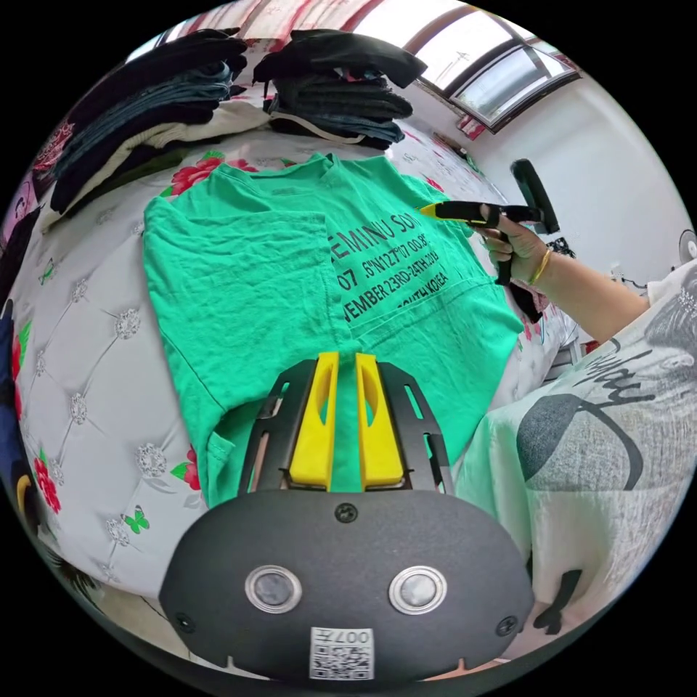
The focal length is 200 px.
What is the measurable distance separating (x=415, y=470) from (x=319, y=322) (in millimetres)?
173

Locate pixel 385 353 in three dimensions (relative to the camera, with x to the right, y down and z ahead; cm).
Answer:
(3.9, -0.2, 24.2)

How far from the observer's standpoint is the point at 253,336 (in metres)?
0.178

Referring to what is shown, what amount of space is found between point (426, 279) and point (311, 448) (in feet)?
1.027

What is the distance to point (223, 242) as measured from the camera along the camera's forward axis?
0.187 m

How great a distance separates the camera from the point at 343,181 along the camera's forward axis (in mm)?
291

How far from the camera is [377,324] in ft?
0.807

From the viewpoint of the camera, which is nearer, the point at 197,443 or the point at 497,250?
the point at 197,443

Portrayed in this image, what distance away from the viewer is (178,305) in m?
0.151

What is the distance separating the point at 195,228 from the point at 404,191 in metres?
0.406

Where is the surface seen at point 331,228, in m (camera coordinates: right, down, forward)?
(-0.029, -0.180, 0.257)

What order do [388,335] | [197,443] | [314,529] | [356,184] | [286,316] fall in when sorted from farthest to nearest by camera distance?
[356,184]
[388,335]
[286,316]
[197,443]
[314,529]

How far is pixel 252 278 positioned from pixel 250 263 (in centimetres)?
2.0

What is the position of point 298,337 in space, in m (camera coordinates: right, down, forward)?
(-0.052, -0.017, 0.194)

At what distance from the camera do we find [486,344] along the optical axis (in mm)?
339

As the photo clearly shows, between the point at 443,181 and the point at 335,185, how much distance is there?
2.148 ft

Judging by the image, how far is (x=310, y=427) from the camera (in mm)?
78

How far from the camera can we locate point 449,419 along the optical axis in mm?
256

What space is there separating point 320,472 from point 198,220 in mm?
295

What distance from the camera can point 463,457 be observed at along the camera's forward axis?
0.263m

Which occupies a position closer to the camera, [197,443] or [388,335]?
[197,443]

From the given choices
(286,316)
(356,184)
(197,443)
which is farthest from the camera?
(356,184)

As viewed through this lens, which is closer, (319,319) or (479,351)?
(319,319)
